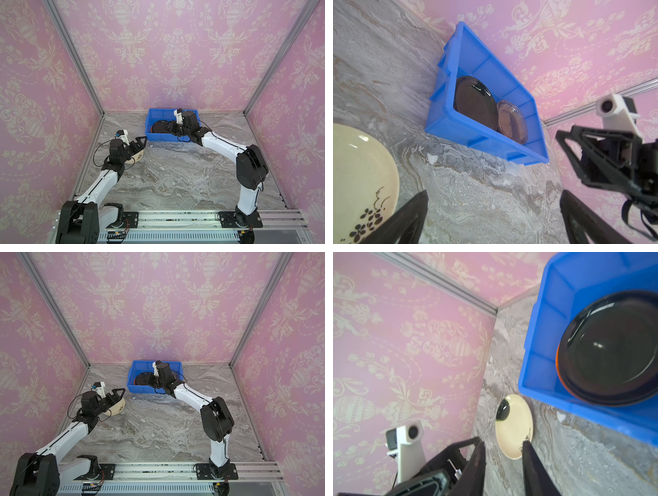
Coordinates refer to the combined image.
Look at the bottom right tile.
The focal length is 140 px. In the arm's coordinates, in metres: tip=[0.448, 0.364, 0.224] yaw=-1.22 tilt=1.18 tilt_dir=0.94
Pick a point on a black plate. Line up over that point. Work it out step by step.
Black plate: pixel (624, 347)
Where the gripper would land: (612, 443)
Error right in the picture ≈ 0.055 m
Error up in the picture ≈ 0.119 m
Picture right, in the arm's axes = (cos(yaw), sin(yaw)) = (cos(-1.22), sin(-1.22)) = (0.344, -0.939)
Picture up, in the arm's axes = (-sin(yaw), cos(yaw)) = (0.939, 0.344)
Move = error right × picture right + error up × picture up = 0.055 × (0.344, -0.939) + 0.119 × (0.939, 0.344) = (0.131, -0.011) m
Target = tip + move = (0.448, 0.364) + (0.131, -0.011) = (0.579, 0.353) m
Length of the move = √(0.131² + (-0.011)²) = 0.131 m
Already lined up (within 0.02 m)? 0.131 ≥ 0.02, so no
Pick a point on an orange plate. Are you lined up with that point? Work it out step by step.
Orange plate: pixel (557, 360)
Where the gripper would land: (612, 443)
Error right in the picture ≈ -0.044 m
Error up in the picture ≈ 0.138 m
Picture right, in the arm's axes = (cos(yaw), sin(yaw)) = (cos(-1.22), sin(-1.22)) = (0.344, -0.939)
Picture up, in the arm's axes = (-sin(yaw), cos(yaw)) = (0.939, 0.344)
Move = error right × picture right + error up × picture up = -0.044 × (0.344, -0.939) + 0.138 × (0.939, 0.344) = (0.114, 0.089) m
Target = tip + move = (0.448, 0.364) + (0.114, 0.089) = (0.562, 0.453) m
Length of the move = √(0.114² + 0.089²) = 0.145 m
Lined up (within 0.02 m)? 0.145 ≥ 0.02, so no
